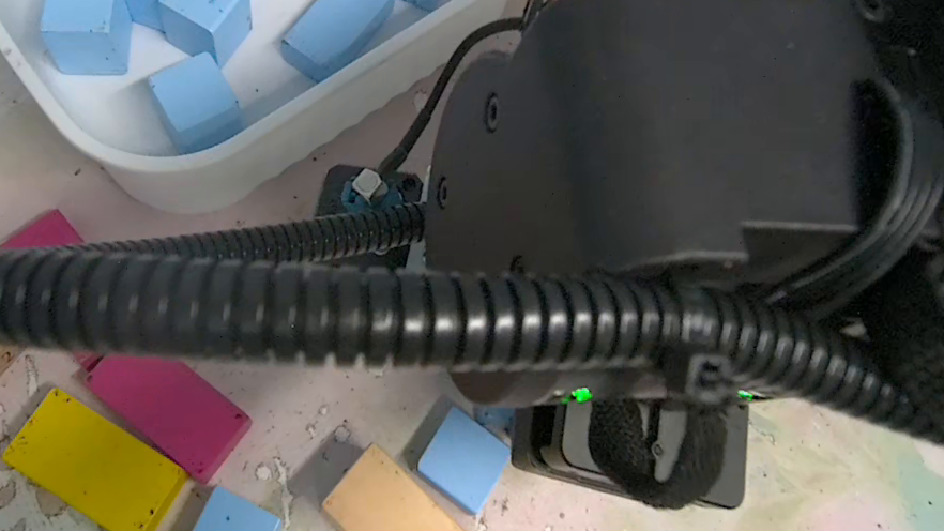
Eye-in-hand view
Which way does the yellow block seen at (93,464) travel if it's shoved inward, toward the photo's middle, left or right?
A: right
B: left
A

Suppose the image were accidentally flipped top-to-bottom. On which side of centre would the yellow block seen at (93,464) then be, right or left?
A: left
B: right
A

